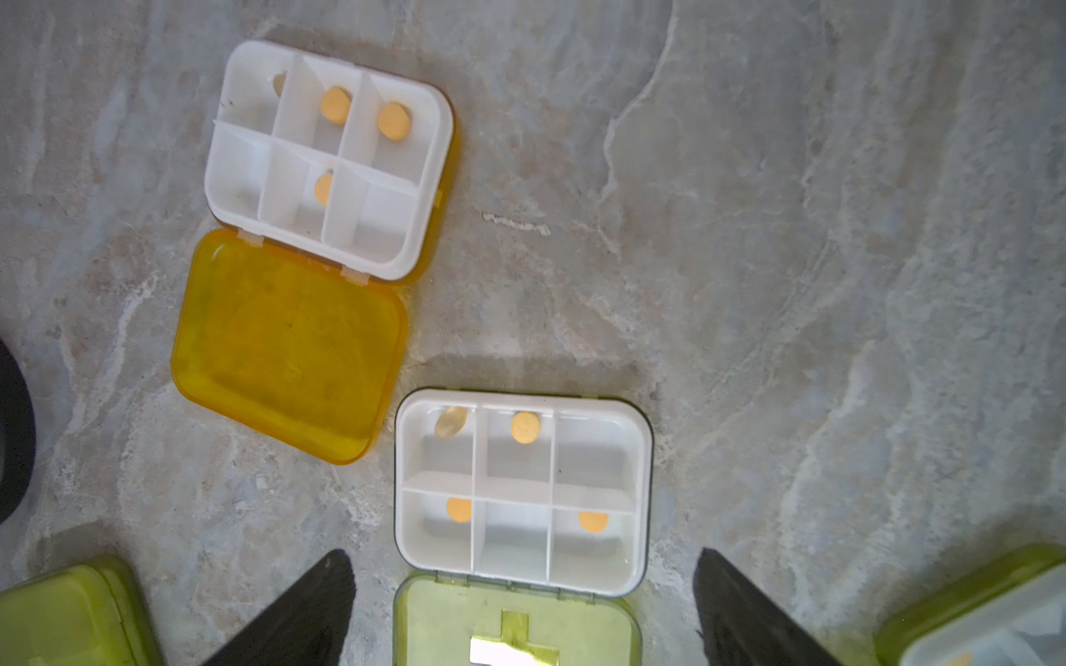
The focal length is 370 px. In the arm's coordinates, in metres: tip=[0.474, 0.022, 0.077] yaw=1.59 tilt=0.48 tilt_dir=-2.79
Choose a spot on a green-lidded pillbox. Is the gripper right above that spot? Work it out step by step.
Green-lidded pillbox: at (522, 489)
Spot straight below the gripper: (541, 489)
Gap right in the image ≈ -0.008 m
Gap up in the image ≈ -0.001 m
Image right, in the arm's axes = (cos(yaw), sin(yaw)) = (cos(1.59), sin(1.59)) = (-0.019, 1.000)
Image up, in the arm's axes = (-sin(yaw), cos(yaw)) = (-1.000, -0.019)
Move = gap right · image right + gap up · image up = -0.008 · (-0.019, 1.000) + (-0.001) · (-1.000, -0.019) = (0.001, -0.008) m
New position = tip + move = (0.474, 0.022) + (0.001, -0.008) = (0.475, 0.014) m
Distance to move = √(0.001² + (-0.008)²) = 0.008 m
Lined up (within 0.02 m)? 0.008 < 0.02, so yes
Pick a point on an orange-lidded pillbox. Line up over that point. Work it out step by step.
Orange-lidded pillbox: at (324, 156)
Spot straight below the gripper: (541, 489)
Gap right in the image ≈ -0.085 m
Gap up in the image ≈ 0.122 m
Image right, in the arm's axes = (cos(yaw), sin(yaw)) = (cos(1.59), sin(1.59)) = (-0.019, 1.000)
Image up, in the arm's axes = (-sin(yaw), cos(yaw)) = (-1.000, -0.019)
Move = gap right · image right + gap up · image up = -0.085 · (-0.019, 1.000) + 0.122 · (-1.000, -0.019) = (-0.120, -0.087) m
New position = tip + move = (0.474, 0.022) + (-0.120, -0.087) = (0.354, -0.065) m
Distance to move = √((-0.120)² + (-0.087)²) = 0.148 m
Lined up already (within 0.02 m)? 0.148 ≥ 0.02, so no
